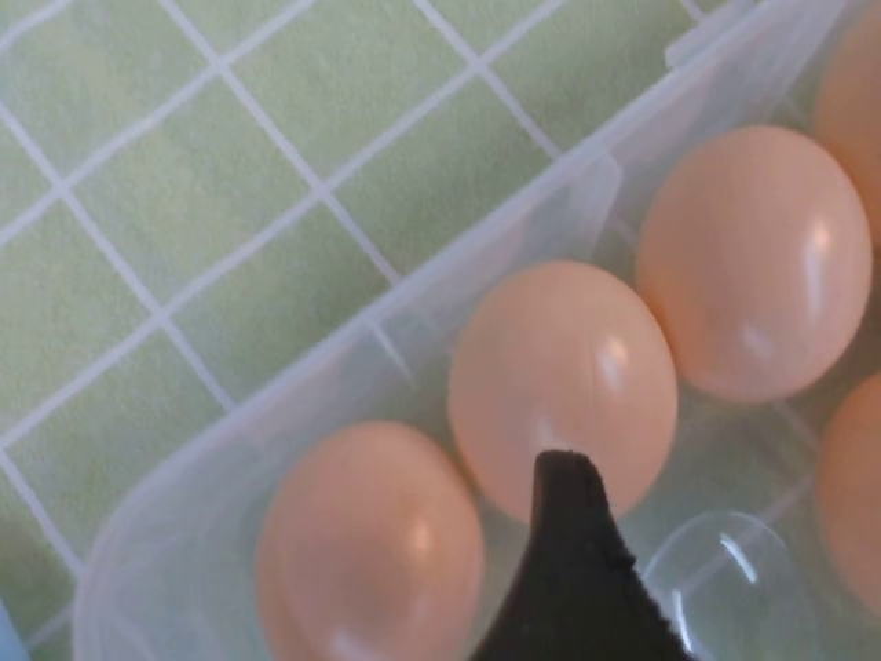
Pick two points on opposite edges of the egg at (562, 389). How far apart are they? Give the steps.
Real size ≈ 4.1 cm
Opposite edges: (448, 398), (676, 381)
Apparent size = √((676 − 448)² + (398 − 381)²) = 229 px
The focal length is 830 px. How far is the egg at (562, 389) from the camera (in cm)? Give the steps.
Distance from the camera = focal length × real size / apparent size = 830 × 4.1 / 229 = 14.9 cm
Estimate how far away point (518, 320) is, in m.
0.147
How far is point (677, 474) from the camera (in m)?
0.182
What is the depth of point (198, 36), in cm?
20.5
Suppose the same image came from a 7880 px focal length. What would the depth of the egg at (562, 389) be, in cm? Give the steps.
Distance from the camera = focal length × real size / apparent size = 7880 × 4.1 / 229 = 141.1 cm
